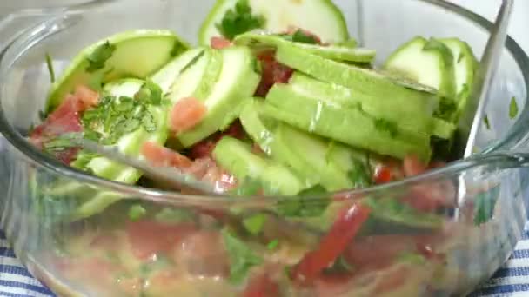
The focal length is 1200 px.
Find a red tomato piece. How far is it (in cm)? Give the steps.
Location: (331, 244)
Edges: (298, 280), (364, 207)
Apparent size = √((364 − 298)² + (280 − 207)²) = 98 px
Physical size ≈ 2.9 cm
Distance from the camera = focal length × physical size ÷ apparent size = 1200 × 2.9 ÷ 98 = 35.5 cm
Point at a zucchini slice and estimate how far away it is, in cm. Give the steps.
Location: (117, 61)
Edges: (49, 94), (177, 36)
Apparent size = √((177 − 49)² + (94 − 36)²) = 141 px
Physical size ≈ 5.5 cm
Distance from the camera = focal length × physical size ÷ apparent size = 1200 × 5.5 ÷ 141 = 46.8 cm
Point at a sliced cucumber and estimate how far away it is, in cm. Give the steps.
Location: (343, 125)
Edges: (266, 99), (430, 153)
Apparent size = √((430 − 266)² + (153 − 99)²) = 173 px
Physical size ≈ 5.7 cm
Distance from the camera = focal length × physical size ÷ apparent size = 1200 × 5.7 ÷ 173 = 39.5 cm
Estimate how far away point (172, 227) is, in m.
0.359
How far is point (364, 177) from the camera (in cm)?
39.1
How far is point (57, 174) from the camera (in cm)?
36.8
